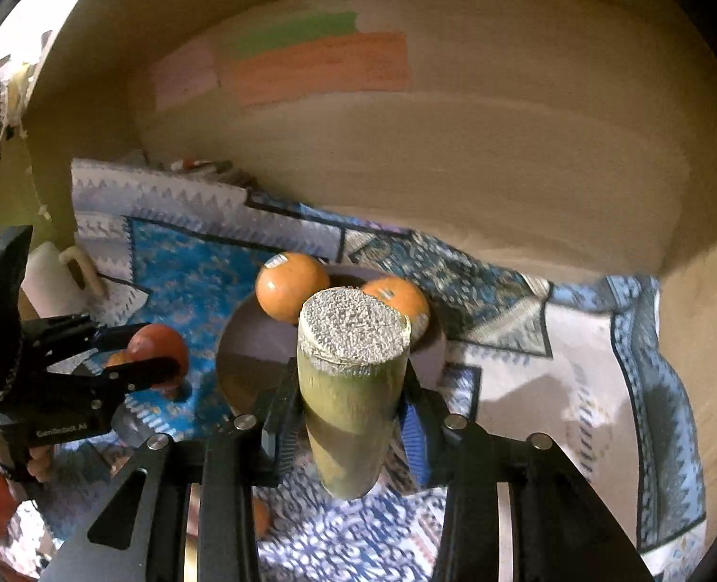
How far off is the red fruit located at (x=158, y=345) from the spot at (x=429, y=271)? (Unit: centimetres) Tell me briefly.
~26.9 cm
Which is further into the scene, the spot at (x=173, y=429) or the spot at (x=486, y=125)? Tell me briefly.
The spot at (x=486, y=125) sits farther back.
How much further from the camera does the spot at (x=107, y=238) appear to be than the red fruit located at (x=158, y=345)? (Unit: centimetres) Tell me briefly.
The spot at (x=107, y=238) is farther by 10.1 cm.
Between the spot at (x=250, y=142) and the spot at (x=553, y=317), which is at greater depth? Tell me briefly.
The spot at (x=250, y=142), by depth.
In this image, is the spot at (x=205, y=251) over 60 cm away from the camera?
no
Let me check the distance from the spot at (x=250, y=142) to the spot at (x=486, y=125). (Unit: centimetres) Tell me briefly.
I get 27.5 cm.
